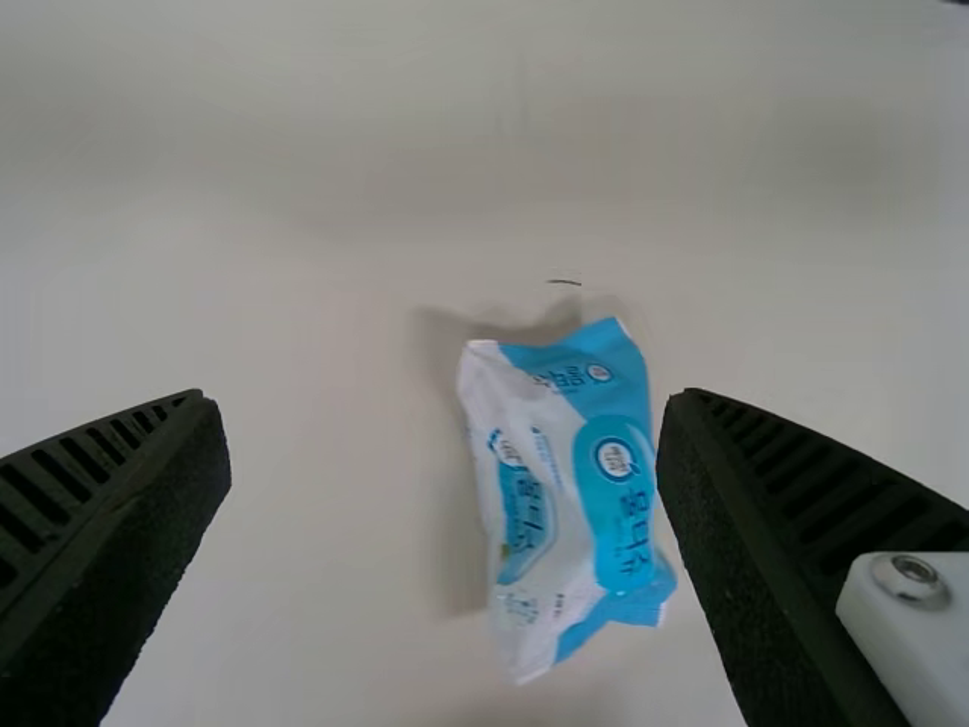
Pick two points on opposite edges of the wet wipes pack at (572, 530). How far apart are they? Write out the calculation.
True span ≈ 12.6 cm
Opposite edges: (547, 345), (588, 638)
Span in the image = sqrt((588 - 547)^2 + (638 - 345)^2) = 296 px
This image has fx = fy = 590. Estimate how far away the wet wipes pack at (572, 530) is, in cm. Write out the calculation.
Depth = focal length * true span / span in the image = 590 * 12.6 / 296 = 25.1 cm
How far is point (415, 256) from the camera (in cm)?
26.2
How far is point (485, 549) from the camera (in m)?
0.273
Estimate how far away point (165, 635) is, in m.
0.223
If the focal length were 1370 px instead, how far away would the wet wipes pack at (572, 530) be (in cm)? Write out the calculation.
Depth = focal length * true span / span in the image = 1370 * 12.6 / 296 = 58.3 cm
